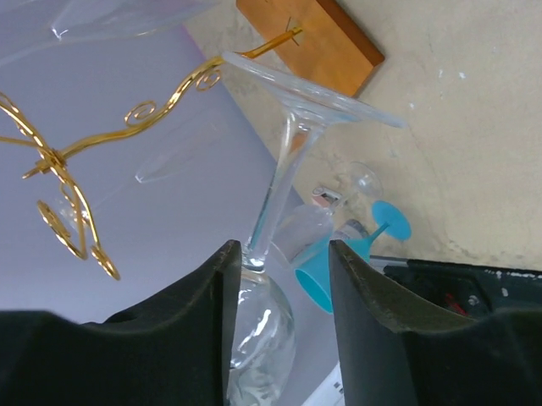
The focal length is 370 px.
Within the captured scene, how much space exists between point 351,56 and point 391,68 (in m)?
0.044

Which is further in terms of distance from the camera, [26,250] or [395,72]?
[26,250]

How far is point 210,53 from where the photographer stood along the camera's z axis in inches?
27.99

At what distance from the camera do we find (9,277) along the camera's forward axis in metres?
0.640

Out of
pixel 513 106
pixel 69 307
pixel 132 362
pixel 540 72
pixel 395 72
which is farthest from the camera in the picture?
pixel 69 307

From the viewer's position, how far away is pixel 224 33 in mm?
621

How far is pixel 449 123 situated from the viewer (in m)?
0.367

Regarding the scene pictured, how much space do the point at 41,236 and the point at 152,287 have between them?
211 millimetres

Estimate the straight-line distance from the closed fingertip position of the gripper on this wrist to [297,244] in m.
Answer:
0.334

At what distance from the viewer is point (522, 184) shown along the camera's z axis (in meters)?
0.339

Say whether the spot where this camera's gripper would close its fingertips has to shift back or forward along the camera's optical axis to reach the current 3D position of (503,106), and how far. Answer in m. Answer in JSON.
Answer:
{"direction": "forward", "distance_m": 0.161}

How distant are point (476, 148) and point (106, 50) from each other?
67.5 centimetres

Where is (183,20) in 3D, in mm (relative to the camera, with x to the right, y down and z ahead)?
(-169, -352, 721)

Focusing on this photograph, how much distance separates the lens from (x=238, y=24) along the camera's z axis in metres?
0.569

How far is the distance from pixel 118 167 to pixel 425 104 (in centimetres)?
55.9

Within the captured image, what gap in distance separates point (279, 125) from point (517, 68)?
16.80 inches

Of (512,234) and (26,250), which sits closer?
(512,234)

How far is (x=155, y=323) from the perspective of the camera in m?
0.068

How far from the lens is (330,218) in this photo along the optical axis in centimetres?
51.7

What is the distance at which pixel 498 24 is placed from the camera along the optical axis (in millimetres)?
275

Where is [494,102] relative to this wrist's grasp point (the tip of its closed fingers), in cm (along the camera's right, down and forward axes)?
(19.1, -10.6, 16.5)

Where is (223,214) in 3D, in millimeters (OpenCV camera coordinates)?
(-96, 24, 768)

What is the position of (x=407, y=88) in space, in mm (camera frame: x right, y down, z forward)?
(144, -121, 382)

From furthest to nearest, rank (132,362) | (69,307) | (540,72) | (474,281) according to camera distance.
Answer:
(69,307), (474,281), (540,72), (132,362)

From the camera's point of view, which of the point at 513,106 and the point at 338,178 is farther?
the point at 338,178

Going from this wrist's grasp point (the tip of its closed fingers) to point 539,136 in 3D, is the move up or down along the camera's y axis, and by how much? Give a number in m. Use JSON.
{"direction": "up", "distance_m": 0.074}

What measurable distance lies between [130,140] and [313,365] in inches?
24.07
